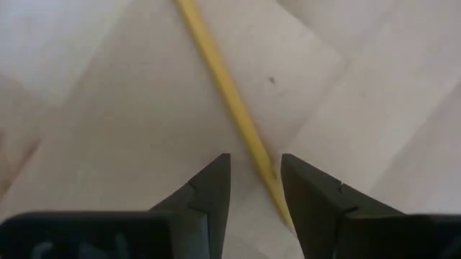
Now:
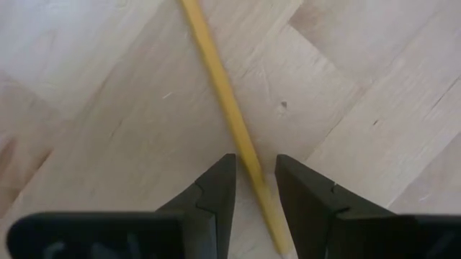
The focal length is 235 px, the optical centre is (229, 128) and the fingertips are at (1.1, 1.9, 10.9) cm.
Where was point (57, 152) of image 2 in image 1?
[45, 144]
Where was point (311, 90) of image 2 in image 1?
[299, 64]
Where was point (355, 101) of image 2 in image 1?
[341, 73]
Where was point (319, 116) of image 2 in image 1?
[306, 89]
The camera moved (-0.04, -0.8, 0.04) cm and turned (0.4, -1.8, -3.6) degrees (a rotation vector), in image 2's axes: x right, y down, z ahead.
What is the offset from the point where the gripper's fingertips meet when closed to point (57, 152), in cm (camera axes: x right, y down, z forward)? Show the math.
In image 1: (45, 144)
Lens distortion: small
With the camera's turn undone = (45, 144) rotated by (-0.4, 1.8, 3.6) degrees = (56, 134)
Shift in y = 134 − 152 = -18 px
Pixels from centre = 134 − 128 = 6 px
Depth = (focal length × move down − pixels from centre × move ahead) ÷ shift = (235 × (-0.8) − 6 × 0.04) ÷ (-18) = (-188 − 0.24) ÷ (-18) = -188.24 ÷ (-18) = 10.5 cm
Right of the camera = (x − centre x) × depth ÷ focal length = (57 − 229) × 10.5 ÷ 235 = -7.7 cm
Down from the camera = (y − centre y) × depth ÷ focal length = (152 − 128) × 10.5 ÷ 235 = 1.1 cm
From the fingertips = (right, down, depth) − fingertips = (-7.7, 1.1, 10.5) − (1.1, 1.9, 10.9) = (-8.8, -0.8, -0.4) cm
Would the fingertips close on that exact spot? no
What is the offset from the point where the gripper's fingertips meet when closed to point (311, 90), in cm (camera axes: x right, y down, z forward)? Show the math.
In image 1: (299, 64)
Lens distortion: small
With the camera's turn undone = (299, 64) rotated by (-0.4, 1.8, 3.6) degrees = (311, 70)
Shift in y = 70 − 90 = -20 px
Pixels from centre = 70 − 128 = -58 px
Depth = (focal length × move down − pixels from centre × move ahead) ÷ shift = (235 × (-0.8) − (-58) × 0.04) ÷ (-20) = (-188 − (-2.32)) ÷ (-20) = -185.68 ÷ (-20) = 9.3 cm
Right of the camera = (x − centre x) × depth ÷ focal length = (311 − 229) × 9.3 ÷ 235 = 3.2 cm
Down from the camera = (y − centre y) × depth ÷ focal length = (90 − 128) × 9.3 ÷ 235 = -1.5 cm
From the fingertips = (right, down, depth) − fingertips = (3.2, -1.5, 9.3) − (1.1, 1.9, 10.9) = (2.1, -3.4, -1.6) cm
Would the fingertips close on that exact spot? no
